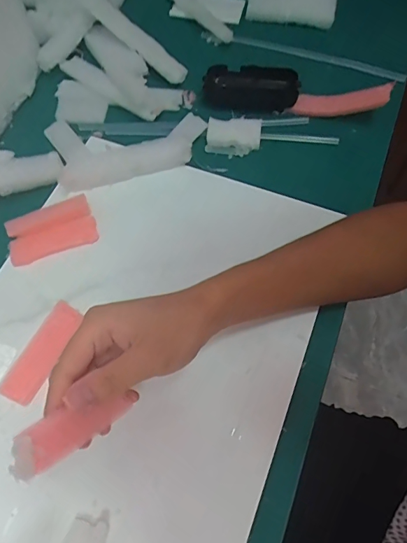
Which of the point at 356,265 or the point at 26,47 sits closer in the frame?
the point at 356,265

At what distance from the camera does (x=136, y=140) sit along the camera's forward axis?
1.645 ft

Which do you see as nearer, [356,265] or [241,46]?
[356,265]

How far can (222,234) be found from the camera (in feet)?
1.485

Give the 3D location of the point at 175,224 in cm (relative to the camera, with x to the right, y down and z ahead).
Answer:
(-3.0, -5.0, 45.4)

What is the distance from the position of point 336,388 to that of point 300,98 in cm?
83.5

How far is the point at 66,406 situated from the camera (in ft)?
0.837

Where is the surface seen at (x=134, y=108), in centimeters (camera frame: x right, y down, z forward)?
(-8.1, -19.0, 50.4)

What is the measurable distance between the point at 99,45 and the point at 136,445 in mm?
473

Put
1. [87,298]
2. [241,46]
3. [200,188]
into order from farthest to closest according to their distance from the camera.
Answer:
1. [241,46]
2. [200,188]
3. [87,298]

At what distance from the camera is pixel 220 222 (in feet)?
1.487

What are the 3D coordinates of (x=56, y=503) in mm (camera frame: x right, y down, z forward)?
(-113, 178, 331)

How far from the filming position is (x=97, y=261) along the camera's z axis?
42.8 centimetres

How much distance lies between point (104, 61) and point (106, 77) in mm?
24

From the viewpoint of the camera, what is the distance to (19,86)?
1.711ft

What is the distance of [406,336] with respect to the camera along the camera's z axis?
1.163 meters

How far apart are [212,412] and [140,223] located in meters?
0.203

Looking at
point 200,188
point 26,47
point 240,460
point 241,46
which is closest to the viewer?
point 240,460

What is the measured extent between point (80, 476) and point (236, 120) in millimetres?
388

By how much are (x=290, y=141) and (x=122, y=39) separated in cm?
24.5

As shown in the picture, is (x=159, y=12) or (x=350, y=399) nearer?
(x=159, y=12)

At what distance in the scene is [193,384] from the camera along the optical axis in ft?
1.225

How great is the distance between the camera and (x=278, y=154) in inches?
20.31
